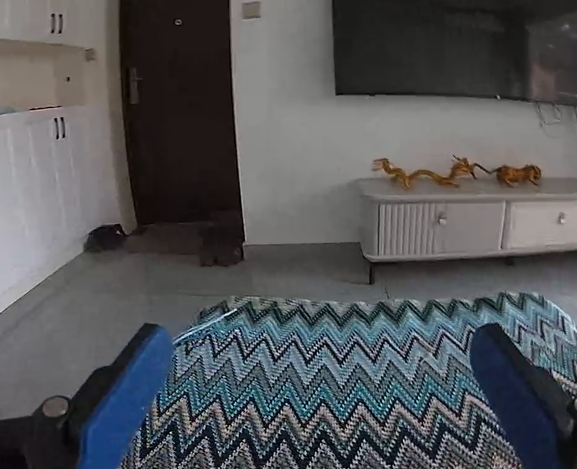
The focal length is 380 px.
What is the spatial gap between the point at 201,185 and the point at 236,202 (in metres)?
0.270

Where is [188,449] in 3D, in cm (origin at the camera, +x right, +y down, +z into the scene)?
(-11.0, 22.6, 34.6)

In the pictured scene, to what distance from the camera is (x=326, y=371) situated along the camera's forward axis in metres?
0.461

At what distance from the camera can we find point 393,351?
0.484 meters

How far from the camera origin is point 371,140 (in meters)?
1.693

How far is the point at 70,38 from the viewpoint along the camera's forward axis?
1.872 m

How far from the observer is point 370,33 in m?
1.488

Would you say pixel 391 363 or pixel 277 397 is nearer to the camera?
pixel 277 397

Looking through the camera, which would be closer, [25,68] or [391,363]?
[391,363]

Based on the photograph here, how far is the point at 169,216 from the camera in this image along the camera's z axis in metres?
2.646

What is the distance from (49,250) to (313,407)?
207.6cm

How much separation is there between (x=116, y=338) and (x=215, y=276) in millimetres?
625

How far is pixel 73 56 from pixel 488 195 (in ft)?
8.708

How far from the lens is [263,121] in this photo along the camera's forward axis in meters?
1.759

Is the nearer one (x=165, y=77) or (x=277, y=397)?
(x=277, y=397)

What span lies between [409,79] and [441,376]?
146.6 centimetres

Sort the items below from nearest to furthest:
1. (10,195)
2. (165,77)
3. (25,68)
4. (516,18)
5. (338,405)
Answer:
1. (338,405)
2. (516,18)
3. (10,195)
4. (25,68)
5. (165,77)

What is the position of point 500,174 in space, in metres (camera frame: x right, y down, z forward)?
(1.003, -0.282, 1.592)

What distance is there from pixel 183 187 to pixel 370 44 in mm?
1592

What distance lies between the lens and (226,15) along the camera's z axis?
2.138 metres

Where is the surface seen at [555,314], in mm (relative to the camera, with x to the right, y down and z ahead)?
(427, 135, 493)

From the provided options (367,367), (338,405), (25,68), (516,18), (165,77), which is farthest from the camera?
(165,77)

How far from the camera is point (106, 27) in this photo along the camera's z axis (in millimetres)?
2127
